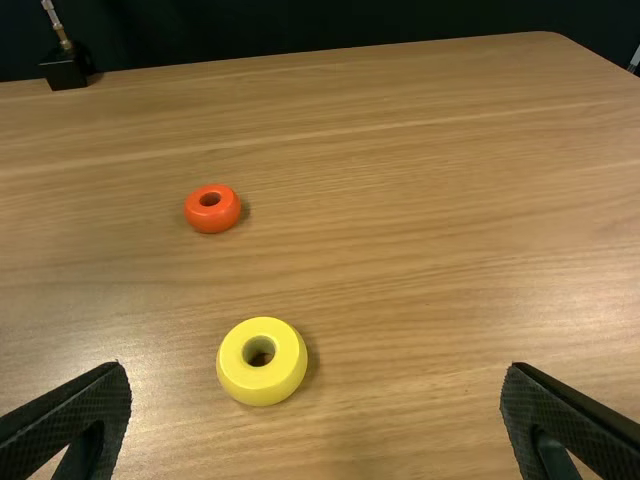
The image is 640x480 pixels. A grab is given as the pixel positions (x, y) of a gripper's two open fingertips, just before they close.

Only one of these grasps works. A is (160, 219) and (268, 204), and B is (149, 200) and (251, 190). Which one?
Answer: A

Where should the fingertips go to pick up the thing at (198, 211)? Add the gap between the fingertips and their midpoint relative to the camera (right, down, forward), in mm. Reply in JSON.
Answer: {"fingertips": [[173, 225], [254, 204]], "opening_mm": 65, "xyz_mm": [-79, -22, 310]}

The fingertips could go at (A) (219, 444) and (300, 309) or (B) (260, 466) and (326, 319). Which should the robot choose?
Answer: A

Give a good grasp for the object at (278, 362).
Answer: [[201, 390], [324, 349]]

